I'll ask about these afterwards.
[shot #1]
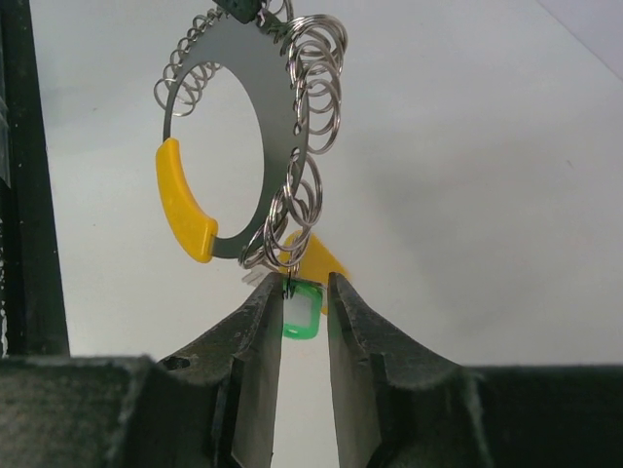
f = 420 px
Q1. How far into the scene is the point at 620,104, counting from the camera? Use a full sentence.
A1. The picture puts the point at 620,104 at a depth of 53.3 centimeters.

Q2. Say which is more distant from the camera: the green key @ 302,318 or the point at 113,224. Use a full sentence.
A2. Of the two, the green key @ 302,318 and the point at 113,224, the farther is the point at 113,224.

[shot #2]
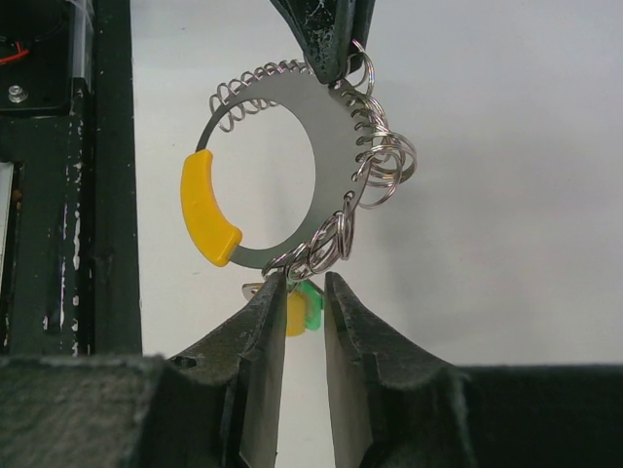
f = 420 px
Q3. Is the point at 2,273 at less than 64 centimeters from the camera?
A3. yes

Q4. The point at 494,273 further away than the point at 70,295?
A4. yes

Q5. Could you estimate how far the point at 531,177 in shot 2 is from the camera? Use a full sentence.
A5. The camera sees the point at 531,177 in shot 2 at a depth of 41.4 centimeters.

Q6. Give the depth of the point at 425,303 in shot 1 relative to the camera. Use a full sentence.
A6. The point at 425,303 in shot 1 is at a depth of 36.0 centimeters.

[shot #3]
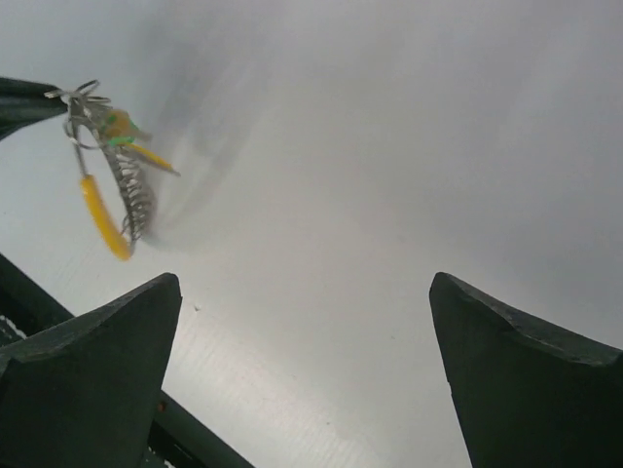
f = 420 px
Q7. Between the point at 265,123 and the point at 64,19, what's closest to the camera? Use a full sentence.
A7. Of the point at 64,19 and the point at 265,123, the one nearer the lens is the point at 265,123.

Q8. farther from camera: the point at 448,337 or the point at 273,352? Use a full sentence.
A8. For the point at 448,337 versus the point at 273,352, the deeper object is the point at 273,352.

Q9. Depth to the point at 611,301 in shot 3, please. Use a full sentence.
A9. From the look of it, the point at 611,301 in shot 3 is 27.7 centimeters from the camera.

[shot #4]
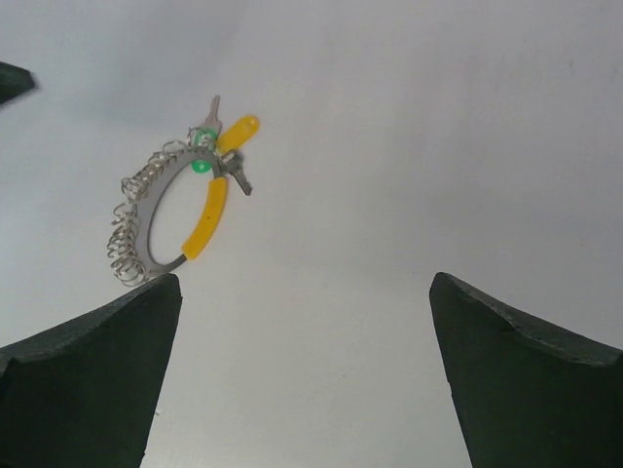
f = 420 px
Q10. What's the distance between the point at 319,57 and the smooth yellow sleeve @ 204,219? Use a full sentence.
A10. The vector from the point at 319,57 to the smooth yellow sleeve @ 204,219 has a length of 20.0 centimeters.

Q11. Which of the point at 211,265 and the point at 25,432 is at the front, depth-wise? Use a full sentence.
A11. When the point at 211,265 and the point at 25,432 are compared by distance to the camera, the closer is the point at 25,432.

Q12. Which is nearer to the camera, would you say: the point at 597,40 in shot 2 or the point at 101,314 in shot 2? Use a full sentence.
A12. The nearer to the camera, of the point at 597,40 in shot 2 and the point at 101,314 in shot 2, is the point at 101,314 in shot 2.

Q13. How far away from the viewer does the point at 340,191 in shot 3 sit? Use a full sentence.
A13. The z-distance from the camera to the point at 340,191 in shot 3 is 32.2 centimeters.

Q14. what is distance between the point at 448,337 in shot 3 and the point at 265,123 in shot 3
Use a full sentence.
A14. The point at 448,337 in shot 3 and the point at 265,123 in shot 3 are 25.6 centimeters apart.

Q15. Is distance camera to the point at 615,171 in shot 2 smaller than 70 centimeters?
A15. yes

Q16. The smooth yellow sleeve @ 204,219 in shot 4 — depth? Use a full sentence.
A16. Looking through the camera, the smooth yellow sleeve @ 204,219 in shot 4 is about 38.5 centimeters away.

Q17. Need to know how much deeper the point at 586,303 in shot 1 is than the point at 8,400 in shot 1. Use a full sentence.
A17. Along the optical axis, the point at 586,303 in shot 1 lies beyond the point at 8,400 in shot 1 by 34.6 centimeters.

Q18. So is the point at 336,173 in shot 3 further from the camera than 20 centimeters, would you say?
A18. yes

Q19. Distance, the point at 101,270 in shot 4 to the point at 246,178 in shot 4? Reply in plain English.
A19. Straight-line distance, the point at 101,270 in shot 4 to the point at 246,178 in shot 4: 16.1 centimeters.

